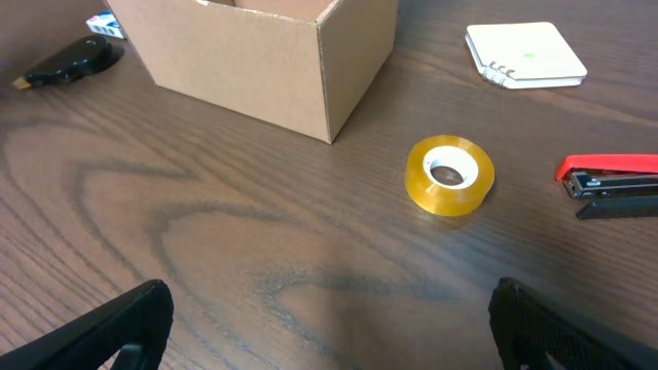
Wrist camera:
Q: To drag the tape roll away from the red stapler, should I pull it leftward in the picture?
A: yes
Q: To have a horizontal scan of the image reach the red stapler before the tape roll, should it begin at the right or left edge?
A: right
